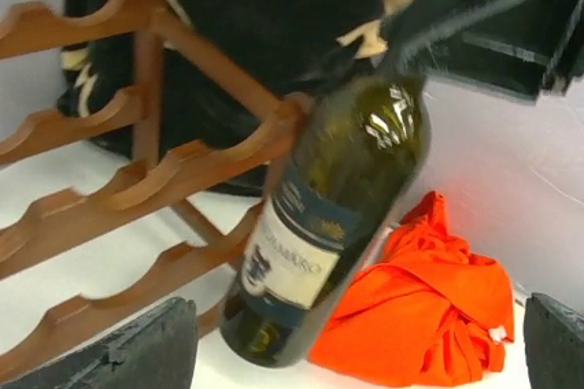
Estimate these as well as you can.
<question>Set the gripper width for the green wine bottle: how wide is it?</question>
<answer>Close to 67 millimeters.</answer>
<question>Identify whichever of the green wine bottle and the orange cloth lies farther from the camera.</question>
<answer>The orange cloth is farther.</answer>
